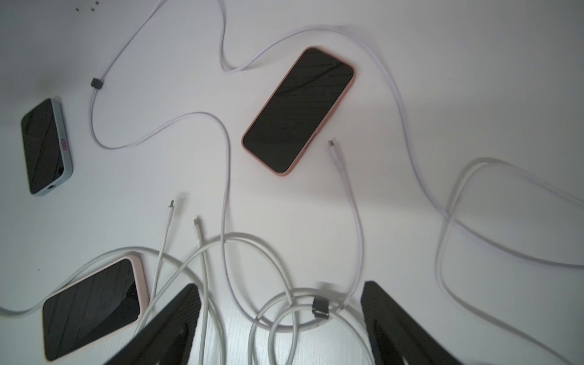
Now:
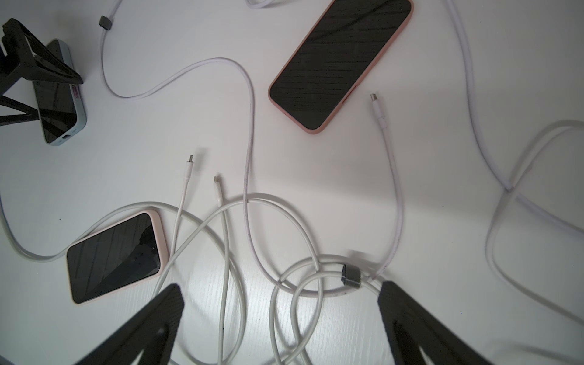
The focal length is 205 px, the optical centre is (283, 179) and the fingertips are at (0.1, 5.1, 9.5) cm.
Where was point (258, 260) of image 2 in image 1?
[235, 299]
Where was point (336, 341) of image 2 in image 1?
out of view
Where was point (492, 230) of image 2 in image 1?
[439, 253]
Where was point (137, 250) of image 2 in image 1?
[117, 297]
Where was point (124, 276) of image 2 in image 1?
[102, 326]
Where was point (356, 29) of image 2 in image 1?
[313, 88]
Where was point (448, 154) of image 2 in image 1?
[396, 189]
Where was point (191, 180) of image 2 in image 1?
[171, 224]
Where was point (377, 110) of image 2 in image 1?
[334, 154]
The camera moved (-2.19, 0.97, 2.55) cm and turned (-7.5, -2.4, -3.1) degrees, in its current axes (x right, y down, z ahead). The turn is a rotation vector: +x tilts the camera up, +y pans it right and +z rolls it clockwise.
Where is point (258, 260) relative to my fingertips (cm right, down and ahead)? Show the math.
In image 1: (235, 299)
Lens distortion: small
With the camera's turn undone = (235, 299) rotated by (7.5, 2.4, 3.1) degrees = (241, 262)
Parallax in x = 241 - 258 = -17 px
Pixels from centre = 241 - 283 = -42 px
Depth = (focal length * move right - pixels from centre * move ahead) / parallax = (205 * (-2.19) - (-42) * 2.55) / (-17) = (-448.95 - (-107.1)) / (-17) = -341.85 / (-17) = 20.1 cm
Right of the camera: about -2.4 cm
Down from the camera: about 7.4 cm
Offset = (right, down, depth) - fingertips = (-2.4, 7.4, 20.1) - (0.1, 5.1, 9.5) = (-2.5, 2.3, 10.6) cm
Between the fingers? no
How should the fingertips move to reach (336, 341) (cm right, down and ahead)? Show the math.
In image 1: out of view, so can't triangulate
Depth by eye: about 19.4 cm
Right of the camera: about 5.0 cm
Down from the camera: about 14.3 cm
Offset = (right, down, depth) - fingertips = (5.0, 14.3, 19.4) - (0.1, 5.1, 9.5) = (4.9, 9.2, 9.9) cm
Between the fingers? no
